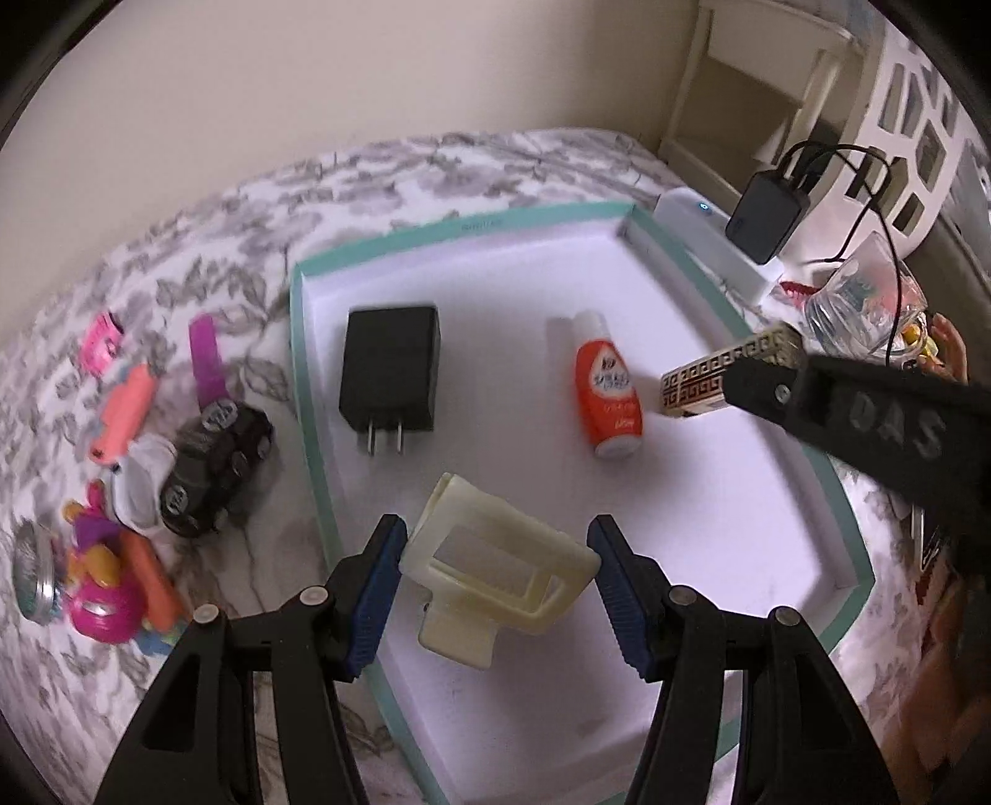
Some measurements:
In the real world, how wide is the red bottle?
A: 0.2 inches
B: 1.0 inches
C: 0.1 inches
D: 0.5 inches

B

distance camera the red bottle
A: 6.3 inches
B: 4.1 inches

A

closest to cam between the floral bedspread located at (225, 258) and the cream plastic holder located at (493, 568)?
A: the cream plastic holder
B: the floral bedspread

A

